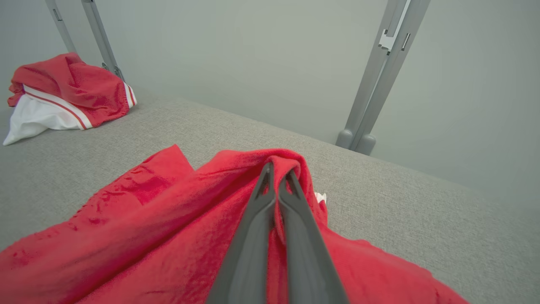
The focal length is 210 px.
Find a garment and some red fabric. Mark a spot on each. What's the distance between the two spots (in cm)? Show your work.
Garment: pixel (72, 95), depth ≈ 30.8 cm
Red fabric: pixel (60, 76), depth ≈ 29.7 cm
Offset in the image plane ≈ 2.7 cm
Depth offset = 30.8 − 29.7 = 1.1 cm
Total distance = √(offset in the image plane² + depth offset²) = √(2.7² + 1.1²) = 2.9 cm
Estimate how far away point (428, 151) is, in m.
0.56
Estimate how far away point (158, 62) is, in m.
0.76
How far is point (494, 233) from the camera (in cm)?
23.1
